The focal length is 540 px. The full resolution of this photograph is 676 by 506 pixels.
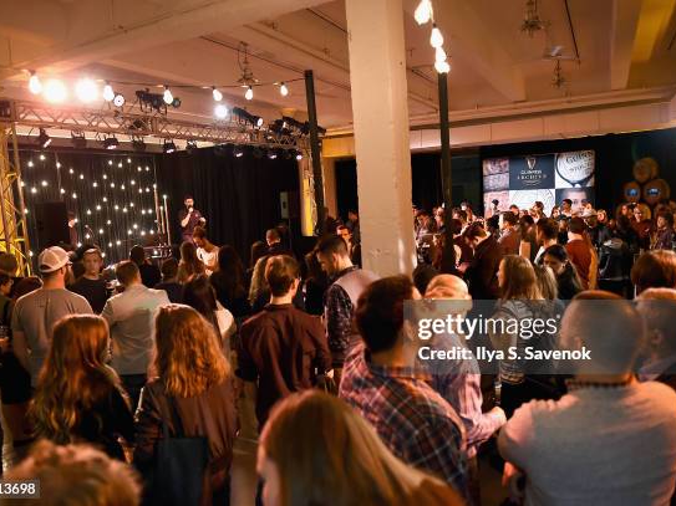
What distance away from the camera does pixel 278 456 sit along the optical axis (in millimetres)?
984

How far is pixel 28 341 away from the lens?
312 cm

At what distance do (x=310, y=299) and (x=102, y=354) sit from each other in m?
2.04

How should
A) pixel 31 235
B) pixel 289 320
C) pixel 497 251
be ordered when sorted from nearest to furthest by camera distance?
pixel 289 320, pixel 497 251, pixel 31 235

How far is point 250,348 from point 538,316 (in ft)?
5.04

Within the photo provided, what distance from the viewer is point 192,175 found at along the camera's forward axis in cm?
1317

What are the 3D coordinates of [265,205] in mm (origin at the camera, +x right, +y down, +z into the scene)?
(-1890, -1237, 14044)

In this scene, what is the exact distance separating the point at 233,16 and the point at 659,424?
12.8ft

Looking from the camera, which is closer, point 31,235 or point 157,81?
point 157,81

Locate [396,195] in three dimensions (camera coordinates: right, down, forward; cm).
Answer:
(37, -37, 345)

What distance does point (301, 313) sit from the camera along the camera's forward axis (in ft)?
8.68

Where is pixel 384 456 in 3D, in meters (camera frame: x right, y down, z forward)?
(0.08, 0.37, 0.98)

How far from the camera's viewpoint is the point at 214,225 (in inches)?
534

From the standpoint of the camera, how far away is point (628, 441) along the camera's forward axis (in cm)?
138

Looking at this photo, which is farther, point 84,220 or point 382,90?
point 84,220

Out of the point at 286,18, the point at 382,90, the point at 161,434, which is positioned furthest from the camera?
the point at 286,18

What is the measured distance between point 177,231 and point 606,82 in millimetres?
9964

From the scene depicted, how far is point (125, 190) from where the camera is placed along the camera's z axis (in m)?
12.4

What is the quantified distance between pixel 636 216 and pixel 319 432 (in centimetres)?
911

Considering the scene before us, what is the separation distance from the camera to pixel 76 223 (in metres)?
11.2

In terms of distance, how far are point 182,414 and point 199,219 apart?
932 cm

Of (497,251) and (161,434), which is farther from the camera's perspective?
(497,251)

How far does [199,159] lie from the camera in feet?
43.0
